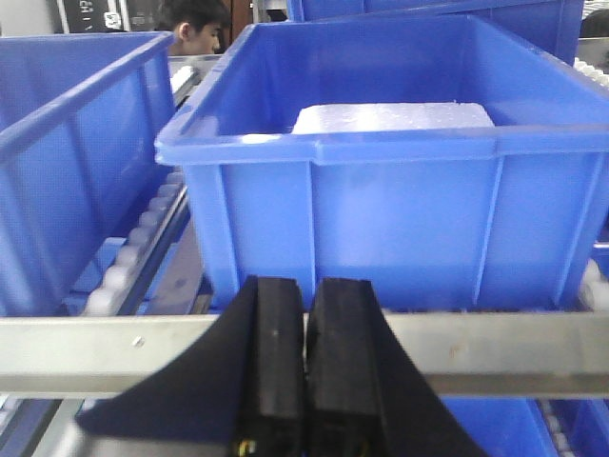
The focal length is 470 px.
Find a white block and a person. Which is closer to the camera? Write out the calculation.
White block: pixel (391, 117), depth ≈ 60.0 cm
Person: pixel (196, 20), depth ≈ 155.4 cm
Compare the depths: 60.0 < 155.4
Closer to the camera: white block
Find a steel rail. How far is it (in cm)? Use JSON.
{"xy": [496, 347], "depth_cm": 39.5}
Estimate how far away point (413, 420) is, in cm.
7.4
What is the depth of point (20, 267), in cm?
40.2
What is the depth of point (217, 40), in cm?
161.0
